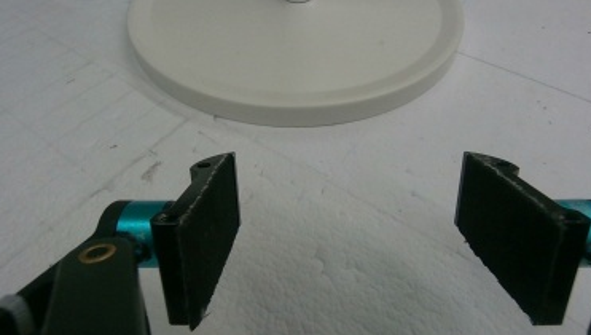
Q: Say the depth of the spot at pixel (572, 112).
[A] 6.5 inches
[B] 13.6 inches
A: A
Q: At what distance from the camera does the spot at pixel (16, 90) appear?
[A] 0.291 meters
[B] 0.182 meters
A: B
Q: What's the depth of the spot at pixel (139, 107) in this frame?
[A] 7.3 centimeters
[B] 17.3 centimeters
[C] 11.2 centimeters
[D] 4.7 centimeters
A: B
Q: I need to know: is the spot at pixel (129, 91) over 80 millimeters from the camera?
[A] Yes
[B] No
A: A
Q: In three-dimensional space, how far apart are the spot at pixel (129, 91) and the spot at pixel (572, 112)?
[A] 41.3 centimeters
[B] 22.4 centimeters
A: B
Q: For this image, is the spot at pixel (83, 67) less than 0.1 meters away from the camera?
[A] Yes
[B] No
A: B
